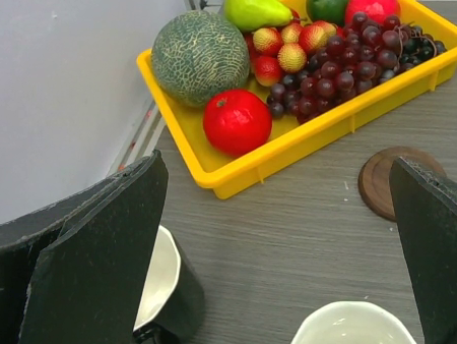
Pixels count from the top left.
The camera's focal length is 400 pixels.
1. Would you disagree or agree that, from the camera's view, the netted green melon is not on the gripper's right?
Agree.
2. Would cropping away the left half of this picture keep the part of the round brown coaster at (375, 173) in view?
Yes.
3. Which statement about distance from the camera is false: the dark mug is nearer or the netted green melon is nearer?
The netted green melon is nearer.
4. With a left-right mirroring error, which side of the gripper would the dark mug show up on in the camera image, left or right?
Right.
